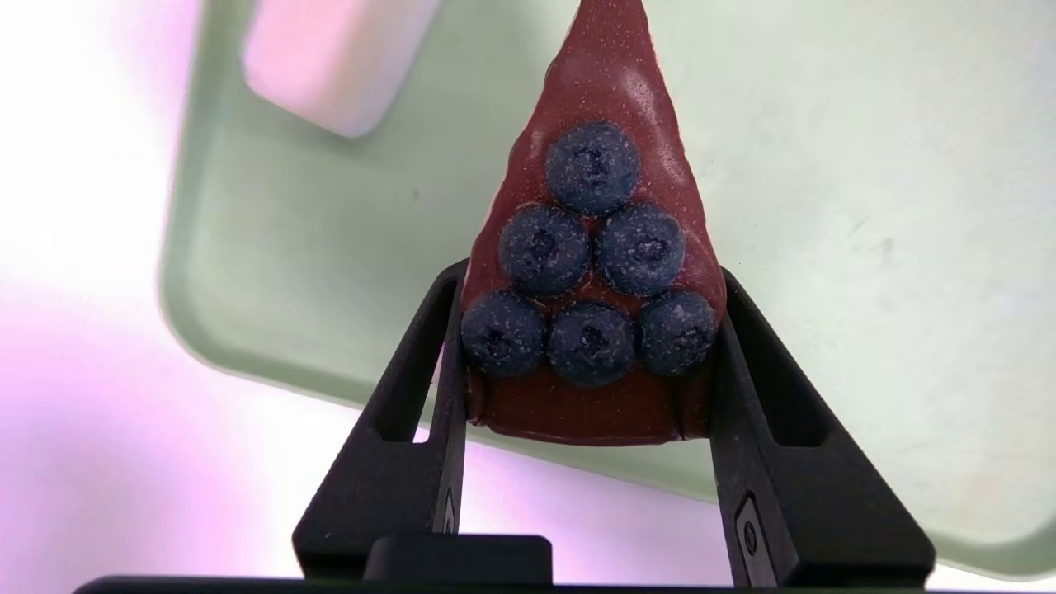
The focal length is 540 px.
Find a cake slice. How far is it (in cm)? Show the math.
Location: (591, 304)
Edges: (485, 222), (704, 222)
Span in the image = 704 - 485 = 219 px
True span: about 4.2 cm
Distance from the camera = focal length * true span / span in the image = 540 * 4.2 / 219 = 10.4 cm
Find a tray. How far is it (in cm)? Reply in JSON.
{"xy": [867, 110], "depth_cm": 19.8}
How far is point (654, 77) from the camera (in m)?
0.099
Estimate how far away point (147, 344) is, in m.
0.226
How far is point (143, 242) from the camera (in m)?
0.220
